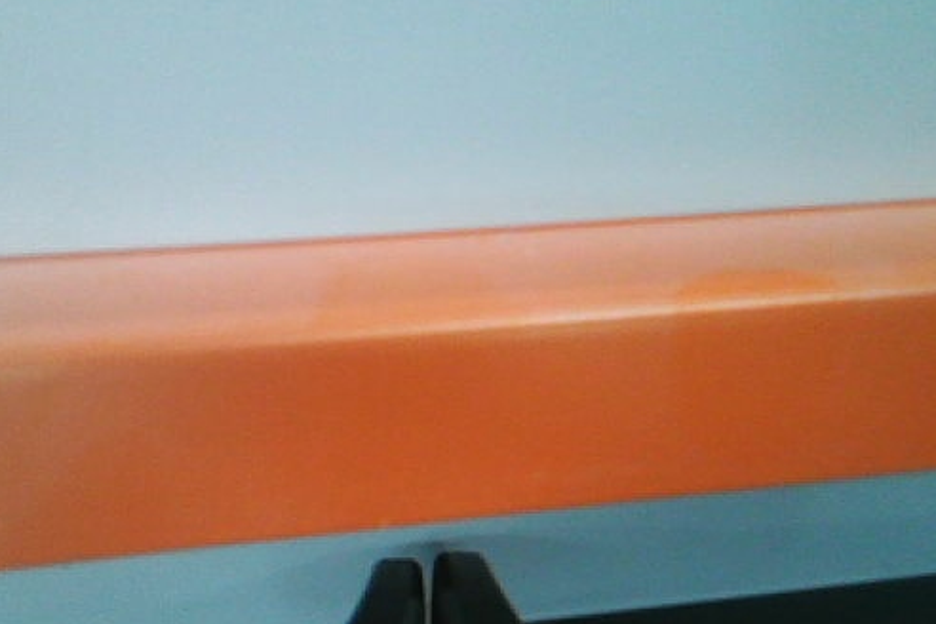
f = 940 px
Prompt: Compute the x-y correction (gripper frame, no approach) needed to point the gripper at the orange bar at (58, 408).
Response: Left by 35 millimetres and up by 38 millimetres

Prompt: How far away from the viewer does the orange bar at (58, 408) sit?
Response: 88 millimetres

